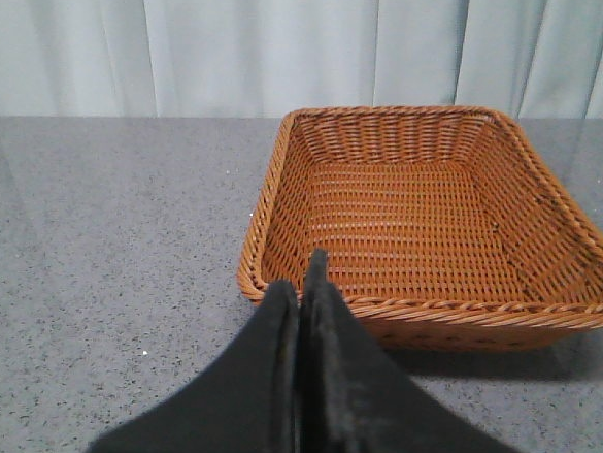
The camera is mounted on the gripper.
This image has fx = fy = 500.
How far is the surface at (x=228, y=47) from where the picture was taken? Roughly 683 millimetres.
For this image, is the surface at (x=308, y=12) less than 300 millimetres away from the camera? (yes/no) No.
Which is farther from the spot the photo was taken from, the surface at (x=233, y=209) or the surface at (x=167, y=99)? The surface at (x=167, y=99).
Identify the one closer to the camera: the surface at (x=580, y=200) or the surface at (x=434, y=347). The surface at (x=434, y=347).
Please report the distance between the lens and the surface at (x=142, y=391). Roughly 328 millimetres.
Give an estimate of the distance between the surface at (x=228, y=47) and the surface at (x=308, y=12). Roughly 119 millimetres.
Measure how far the surface at (x=167, y=99) and the surface at (x=434, y=347) are from each other. Roughly 545 millimetres.
